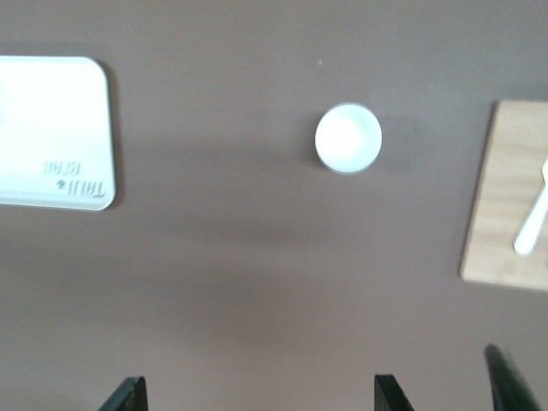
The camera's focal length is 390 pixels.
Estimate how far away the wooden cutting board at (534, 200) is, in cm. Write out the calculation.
Physical size ≈ 24.1 cm
Opposite edges: (530, 287), (540, 103)
Apparent size = √((540 − 530)² + (287 − 103)²) = 184 px
Distance from the camera = focal length × physical size ÷ apparent size = 390 × 24.1 ÷ 184 = 51.1 cm
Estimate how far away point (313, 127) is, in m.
0.527
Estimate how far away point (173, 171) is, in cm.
57.4
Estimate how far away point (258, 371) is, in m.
0.639
